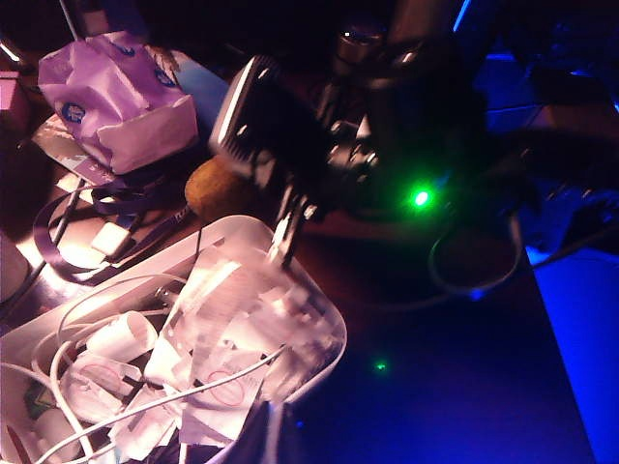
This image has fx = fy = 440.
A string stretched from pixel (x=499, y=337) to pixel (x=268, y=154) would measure 30 centimeters.
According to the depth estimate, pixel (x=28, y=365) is 32 centimeters from the camera.
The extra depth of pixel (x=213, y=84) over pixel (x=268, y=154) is 23 centimeters.
